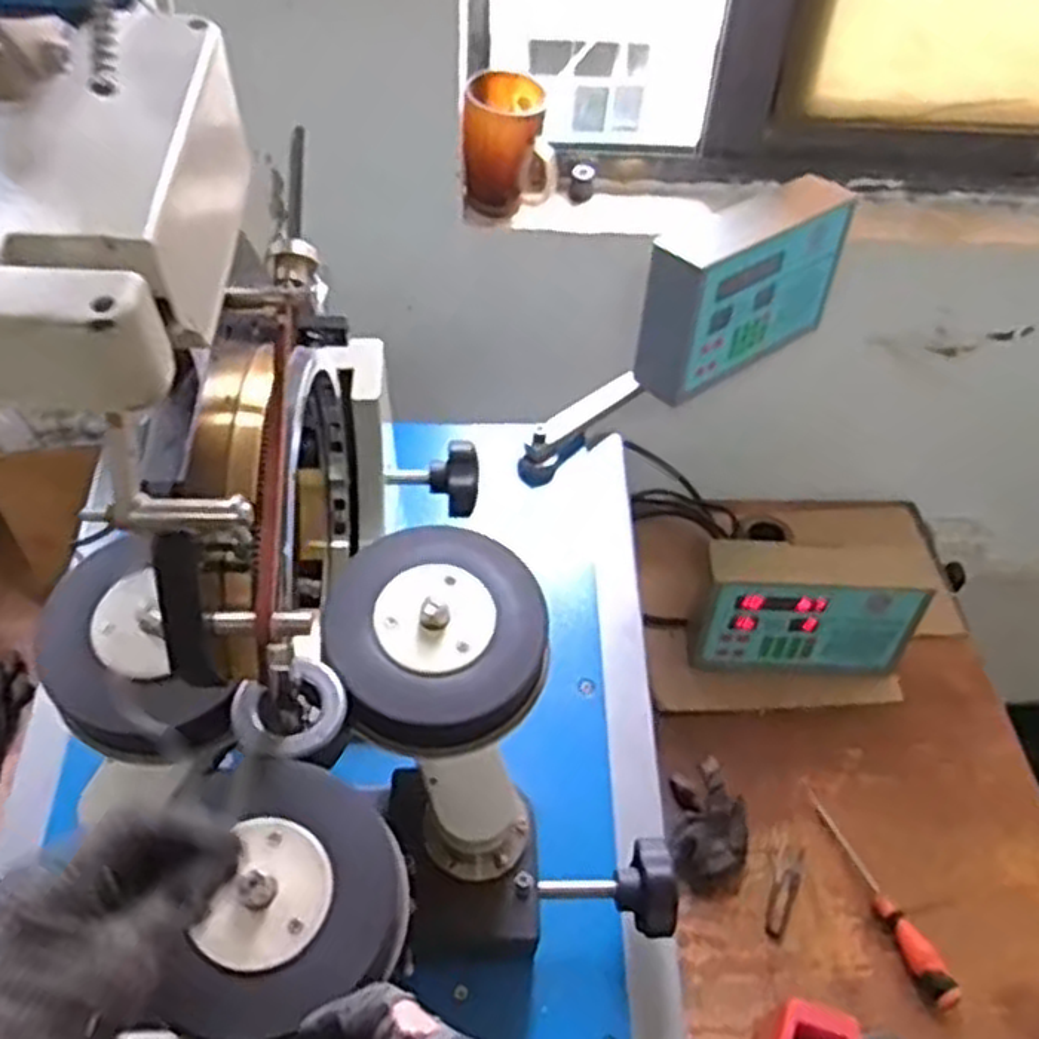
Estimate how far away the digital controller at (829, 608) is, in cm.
103.5
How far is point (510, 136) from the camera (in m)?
0.920
